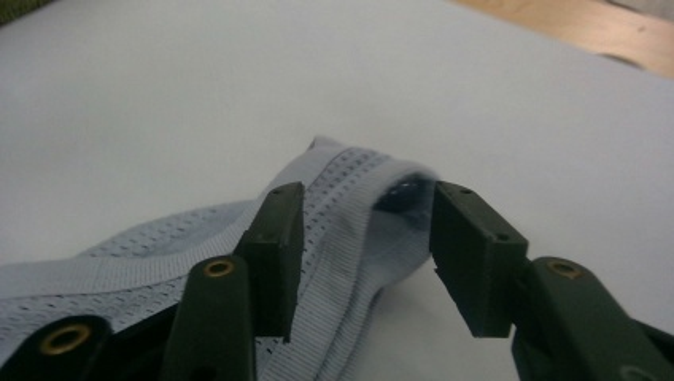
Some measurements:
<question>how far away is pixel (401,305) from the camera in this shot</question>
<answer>127 mm.</answer>
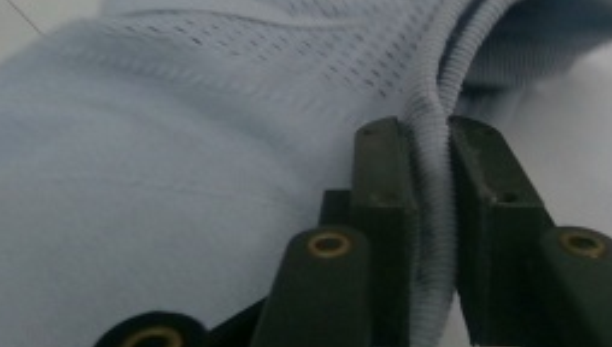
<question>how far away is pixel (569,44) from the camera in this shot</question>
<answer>136 mm.</answer>
